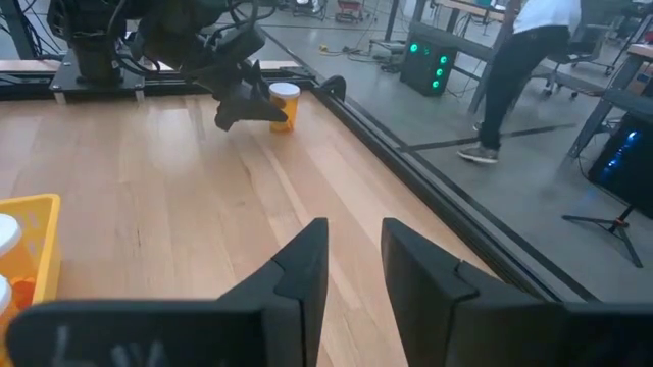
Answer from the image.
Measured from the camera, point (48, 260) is 211 mm away.
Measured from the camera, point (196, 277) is 278 mm away.
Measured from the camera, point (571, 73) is 3782 mm away.
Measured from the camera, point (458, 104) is 3352 mm away.
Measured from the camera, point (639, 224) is 2025 mm away.
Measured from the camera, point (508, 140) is 2810 mm away.
